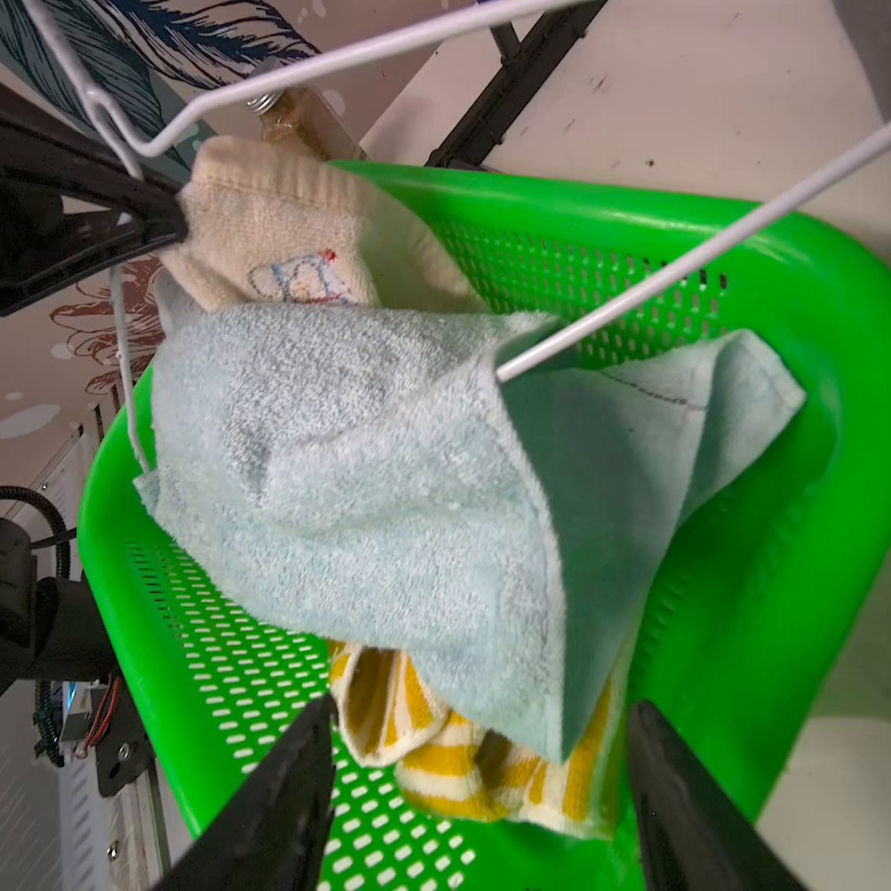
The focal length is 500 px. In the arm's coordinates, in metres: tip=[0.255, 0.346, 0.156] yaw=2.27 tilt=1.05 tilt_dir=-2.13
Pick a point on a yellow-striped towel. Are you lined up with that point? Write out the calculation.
Yellow-striped towel: at (464, 771)
Where the gripper would land, going straight down: (644, 732)
Error right in the picture ≈ -0.056 m
Error up in the picture ≈ -0.013 m
Picture right, in the arm's axes = (cos(yaw), sin(yaw)) = (cos(2.27), sin(2.27)) = (-0.644, 0.765)
Picture up, in the arm's axes = (-sin(yaw), cos(yaw)) = (-0.765, -0.644)
Move = error right × picture right + error up × picture up = -0.056 × (-0.644, 0.765) + (-0.013) × (-0.765, -0.644) = (0.046, -0.034) m
Goal = tip + move = (0.255, 0.346) + (0.046, -0.034) = (0.301, 0.312) m
Distance to move = √(0.046² + (-0.034)²) = 0.057 m
Lined up (within 0.02 m)? 0.057 ≥ 0.02, so no
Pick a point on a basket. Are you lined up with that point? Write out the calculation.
Basket: at (736, 676)
Where the gripper would land, going straight down: (644, 732)
Error right in the picture ≈ 0.043 m
Error up in the picture ≈ 0.011 m
Picture right, in the arm's axes = (cos(yaw), sin(yaw)) = (cos(2.27), sin(2.27)) = (-0.644, 0.765)
Picture up, in the arm's axes = (-sin(yaw), cos(yaw)) = (-0.765, -0.644)
Move = error right × picture right + error up × picture up = 0.043 × (-0.644, 0.765) + 0.011 × (-0.765, -0.644) = (-0.036, 0.026) m
Goal = tip + move = (0.255, 0.346) + (-0.036, 0.026) = (0.219, 0.372) m
Distance to move = √((-0.036)² + 0.026²) = 0.044 m
Lined up (within 0.02 m)? 0.044 ≥ 0.02, so no
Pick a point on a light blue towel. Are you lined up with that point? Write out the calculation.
Light blue towel: at (430, 511)
Where the gripper would land, going straight down: (644, 732)
Error right in the picture ≈ -0.035 m
Error up in the picture ≈ 0.057 m
Picture right, in the arm's axes = (cos(yaw), sin(yaw)) = (cos(2.27), sin(2.27)) = (-0.644, 0.765)
Picture up, in the arm's axes = (-sin(yaw), cos(yaw)) = (-0.765, -0.644)
Move = error right × picture right + error up × picture up = -0.035 × (-0.644, 0.765) + 0.057 × (-0.765, -0.644) = (-0.021, -0.063) m
Goal = tip + move = (0.255, 0.346) + (-0.021, -0.063) = (0.234, 0.283) m
Distance to move = √((-0.021)² + (-0.063)²) = 0.066 m
Lined up (within 0.02 m)? 0.066 ≥ 0.02, so no
